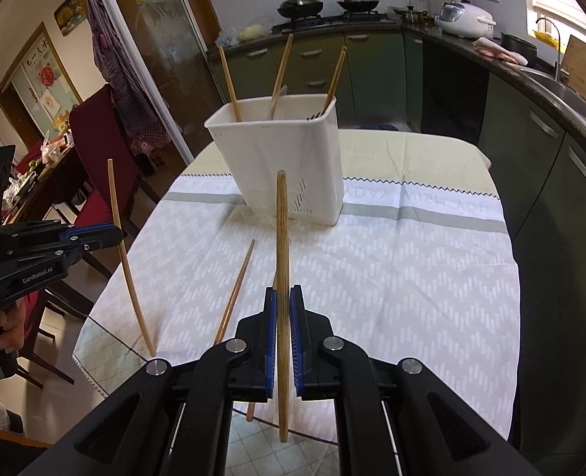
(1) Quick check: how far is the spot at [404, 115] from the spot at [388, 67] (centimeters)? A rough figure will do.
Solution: About 41 centimeters apart.
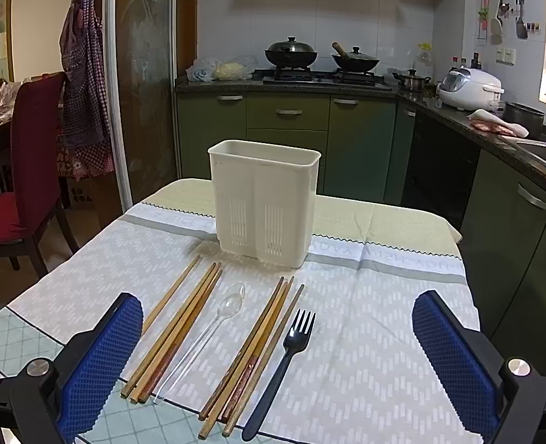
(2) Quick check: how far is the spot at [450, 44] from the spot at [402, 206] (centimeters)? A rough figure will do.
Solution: About 118 centimeters apart.
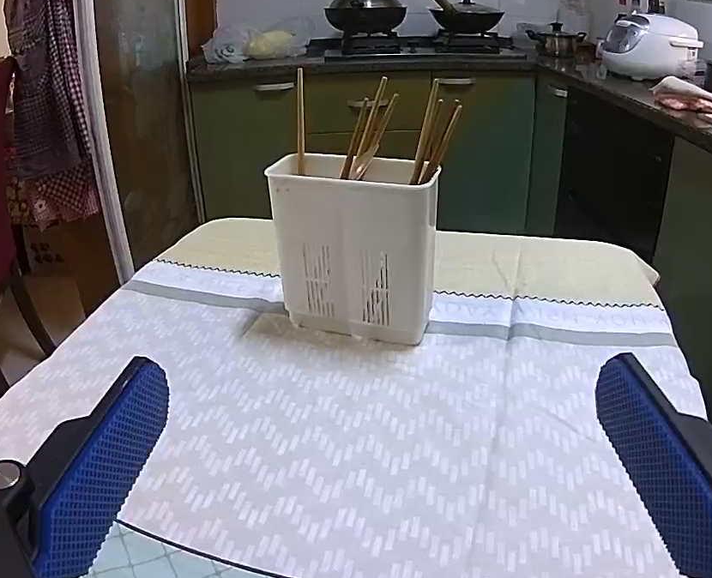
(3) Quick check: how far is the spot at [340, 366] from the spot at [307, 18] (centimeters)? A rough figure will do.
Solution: About 198 centimeters apart.
